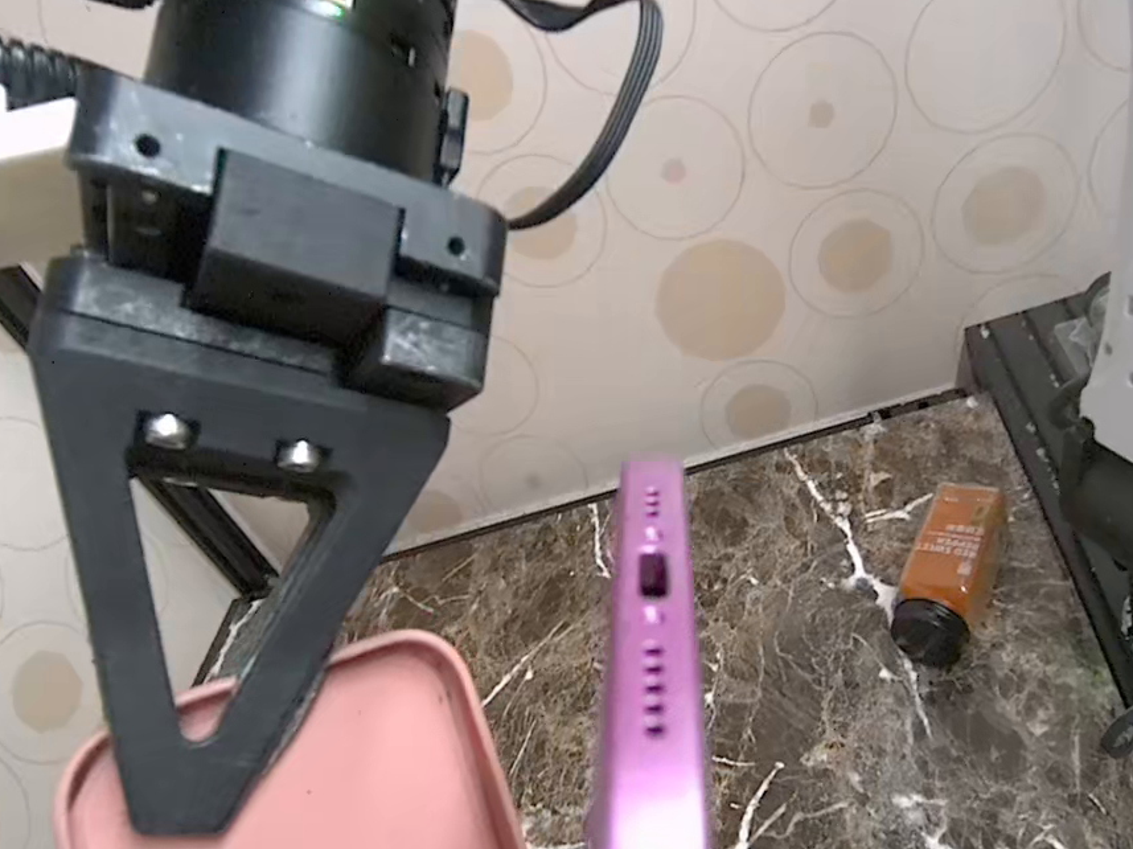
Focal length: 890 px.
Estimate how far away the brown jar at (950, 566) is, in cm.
52.0
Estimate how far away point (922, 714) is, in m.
0.51
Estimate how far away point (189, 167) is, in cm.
12.9
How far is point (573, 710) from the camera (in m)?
0.61
